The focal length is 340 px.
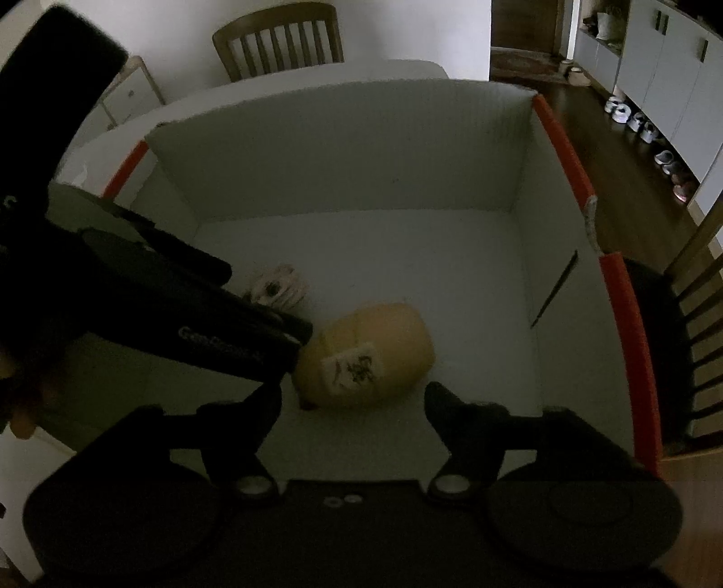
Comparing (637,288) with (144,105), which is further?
(144,105)

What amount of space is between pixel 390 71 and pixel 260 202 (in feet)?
0.98

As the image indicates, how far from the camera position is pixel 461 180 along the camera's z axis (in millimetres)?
213

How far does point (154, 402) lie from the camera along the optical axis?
0.21 metres

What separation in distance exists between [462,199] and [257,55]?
1.12 metres

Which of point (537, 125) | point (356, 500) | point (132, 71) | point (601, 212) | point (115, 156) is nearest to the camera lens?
point (356, 500)

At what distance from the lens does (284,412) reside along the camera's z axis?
0.19 meters

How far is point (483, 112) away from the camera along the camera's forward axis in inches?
6.42

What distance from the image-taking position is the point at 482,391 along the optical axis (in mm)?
179

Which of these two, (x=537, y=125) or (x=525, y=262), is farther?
(x=525, y=262)

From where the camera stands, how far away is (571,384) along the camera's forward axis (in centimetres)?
12.3

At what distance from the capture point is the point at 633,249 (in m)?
0.99

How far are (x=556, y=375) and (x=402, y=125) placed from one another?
0.544ft

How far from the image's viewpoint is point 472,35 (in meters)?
0.80

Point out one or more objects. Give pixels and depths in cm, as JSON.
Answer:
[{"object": "chairs", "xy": [278, 40], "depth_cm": 84.5}, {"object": "yellow toy", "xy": [374, 353], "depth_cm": 14.5}]

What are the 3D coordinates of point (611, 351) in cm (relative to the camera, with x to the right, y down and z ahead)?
(8.8, 1.4, 9.1)

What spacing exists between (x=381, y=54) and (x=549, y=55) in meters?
2.05

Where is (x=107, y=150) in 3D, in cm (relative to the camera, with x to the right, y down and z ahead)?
(-46.0, -29.7, 45.0)
